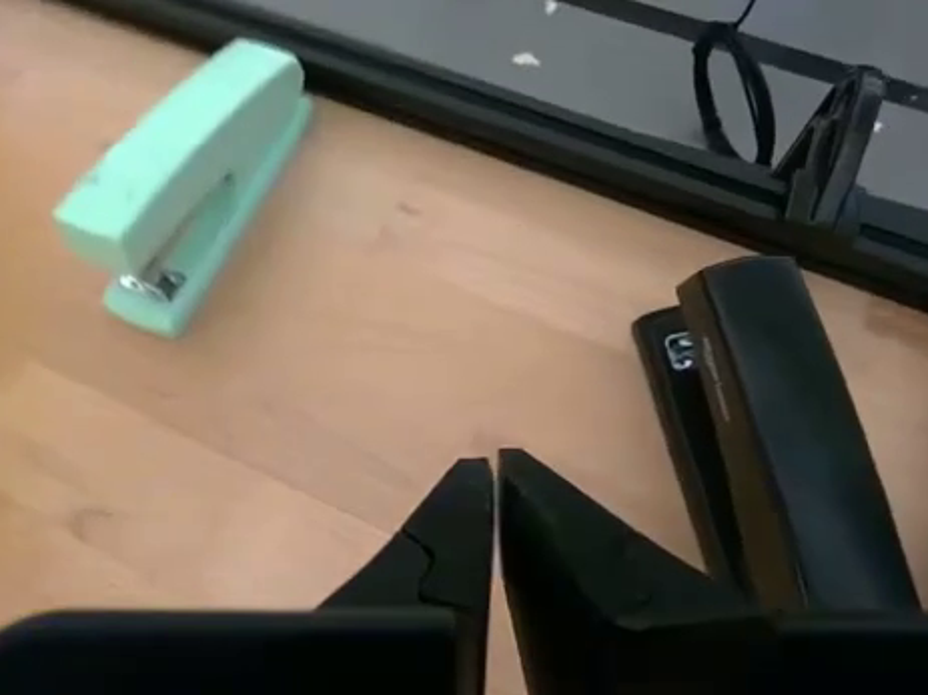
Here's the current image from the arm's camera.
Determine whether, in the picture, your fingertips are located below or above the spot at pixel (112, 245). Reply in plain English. The fingertips appear below the spot at pixel (112, 245) in the picture.
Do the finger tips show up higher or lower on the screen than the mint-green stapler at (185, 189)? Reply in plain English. The finger tips are lower in the image.
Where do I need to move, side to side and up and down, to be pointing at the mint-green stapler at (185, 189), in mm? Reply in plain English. 94mm left and 34mm up to line up with the mint-green stapler at (185, 189).
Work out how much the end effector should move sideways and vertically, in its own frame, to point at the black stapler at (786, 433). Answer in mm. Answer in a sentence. To line the gripper up with the black stapler at (786, 433) in its own frame, it should move 87mm right and 24mm down.
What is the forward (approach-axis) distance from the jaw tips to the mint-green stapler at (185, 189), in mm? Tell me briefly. Close to 131mm.
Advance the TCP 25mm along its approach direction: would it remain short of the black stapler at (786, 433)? Yes.
